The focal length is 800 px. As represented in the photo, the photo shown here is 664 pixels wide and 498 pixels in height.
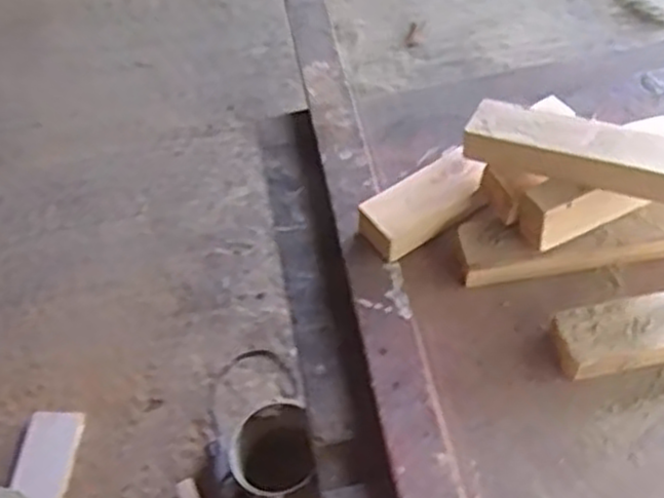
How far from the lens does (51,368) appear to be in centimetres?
195.3

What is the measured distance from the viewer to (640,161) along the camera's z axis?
0.726 meters

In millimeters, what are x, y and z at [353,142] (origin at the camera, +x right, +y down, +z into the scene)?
(25, -124, 922)

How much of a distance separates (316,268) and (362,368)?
0.467ft

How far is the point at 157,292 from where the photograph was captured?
1.981 metres

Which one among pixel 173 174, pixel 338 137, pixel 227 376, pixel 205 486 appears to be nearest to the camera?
pixel 338 137

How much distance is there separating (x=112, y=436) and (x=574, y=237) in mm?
1288

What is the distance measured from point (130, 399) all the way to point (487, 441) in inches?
51.28

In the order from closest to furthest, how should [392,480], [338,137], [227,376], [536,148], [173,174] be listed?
1. [392,480]
2. [536,148]
3. [338,137]
4. [227,376]
5. [173,174]

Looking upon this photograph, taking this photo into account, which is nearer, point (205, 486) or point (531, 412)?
point (531, 412)

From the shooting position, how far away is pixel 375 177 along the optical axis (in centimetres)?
88.8

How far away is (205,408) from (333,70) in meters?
1.010

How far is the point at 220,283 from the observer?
6.422 feet

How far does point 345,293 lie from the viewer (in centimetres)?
81.6

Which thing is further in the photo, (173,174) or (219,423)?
(173,174)

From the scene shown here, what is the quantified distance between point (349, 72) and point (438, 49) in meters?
0.292

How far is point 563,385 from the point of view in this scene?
2.442ft

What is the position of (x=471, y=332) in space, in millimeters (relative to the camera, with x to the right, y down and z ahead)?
(137, 82, 777)

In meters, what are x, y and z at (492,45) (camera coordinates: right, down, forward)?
(0.475, -0.603, 2.337)

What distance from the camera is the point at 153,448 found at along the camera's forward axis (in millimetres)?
1745

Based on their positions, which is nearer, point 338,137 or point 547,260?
point 547,260

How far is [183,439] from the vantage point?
1.754m

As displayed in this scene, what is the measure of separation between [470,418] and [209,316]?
127.9 centimetres
